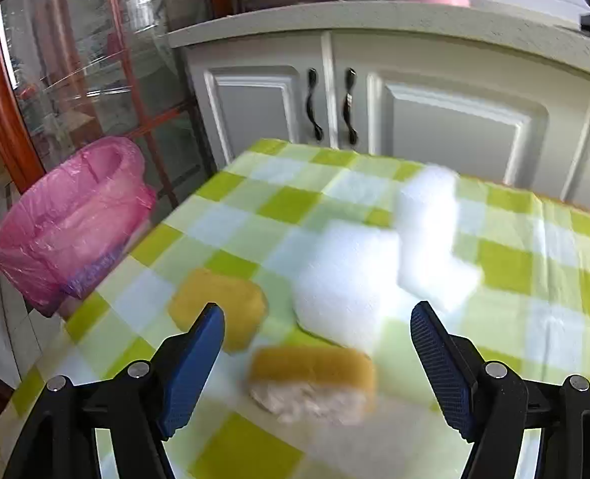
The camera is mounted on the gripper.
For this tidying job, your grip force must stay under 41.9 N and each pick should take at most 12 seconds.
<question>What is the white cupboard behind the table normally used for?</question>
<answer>Storing household items</answer>
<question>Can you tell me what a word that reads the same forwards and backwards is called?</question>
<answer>A palindrome</answer>
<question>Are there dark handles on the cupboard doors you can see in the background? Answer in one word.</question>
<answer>Yes</answer>
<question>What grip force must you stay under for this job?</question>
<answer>My grip force must stay under 41.9 N.</answer>
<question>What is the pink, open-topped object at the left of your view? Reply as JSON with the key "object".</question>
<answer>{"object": "bin"}</answer>
<question>From where this photo was taken, how far away is the spot at (x=527, y=217) (centimeters)? Format: JSON</question>
<answer>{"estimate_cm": 26.0}</answer>
<question>From the camera's point of view, which is nearer: the spot at (x=360, y=387) or the green-and-white checked table seen at (x=567, y=310)? Format: JSON</question>
<answer>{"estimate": "spot at (x=360, y=387)"}</answer>
